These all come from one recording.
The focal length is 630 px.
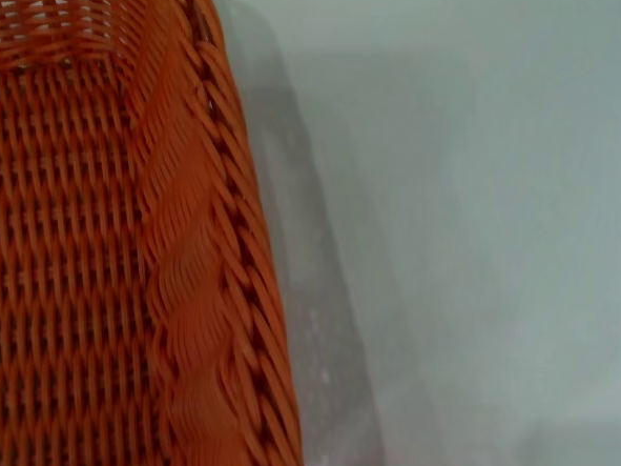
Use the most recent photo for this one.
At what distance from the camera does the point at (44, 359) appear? 8.7 inches.
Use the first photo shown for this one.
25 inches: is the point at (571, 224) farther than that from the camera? No.
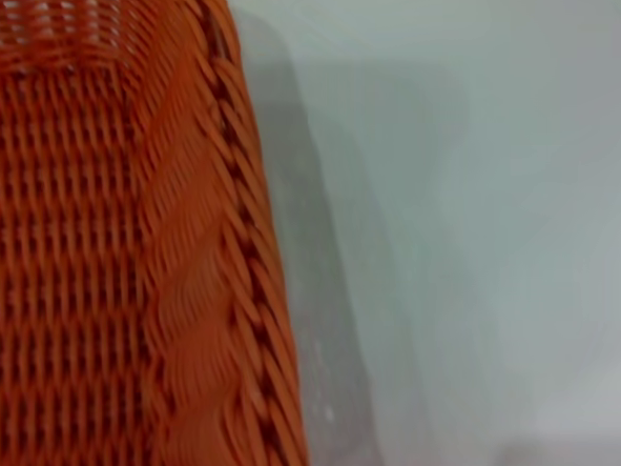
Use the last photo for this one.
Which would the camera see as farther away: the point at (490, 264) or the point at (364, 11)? The point at (364, 11).
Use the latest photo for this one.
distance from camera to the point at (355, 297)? 9.4 inches.
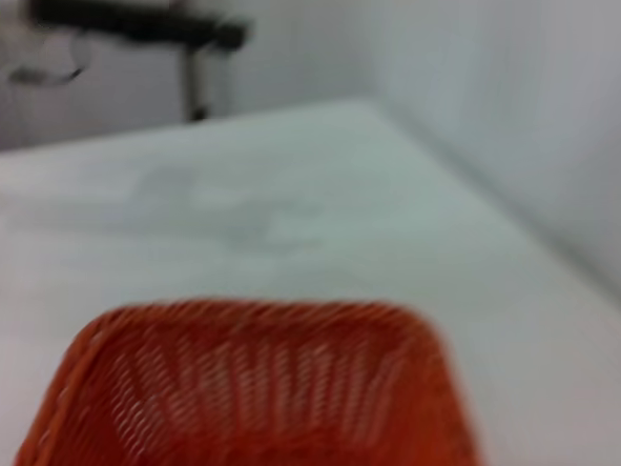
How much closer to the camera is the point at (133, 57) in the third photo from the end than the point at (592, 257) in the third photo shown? 10.2 inches.
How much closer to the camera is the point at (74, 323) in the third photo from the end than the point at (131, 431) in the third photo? 4.7 inches.
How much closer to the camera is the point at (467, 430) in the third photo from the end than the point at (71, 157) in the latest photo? 18.5 inches.
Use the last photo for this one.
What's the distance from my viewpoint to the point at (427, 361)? 12.6 inches.
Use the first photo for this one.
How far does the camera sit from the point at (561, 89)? 11.4 inches.
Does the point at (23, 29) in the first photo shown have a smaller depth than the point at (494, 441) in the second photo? No.
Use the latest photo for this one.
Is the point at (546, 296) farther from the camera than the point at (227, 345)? Yes.
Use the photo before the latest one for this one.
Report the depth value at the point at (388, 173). 10.3 inches.
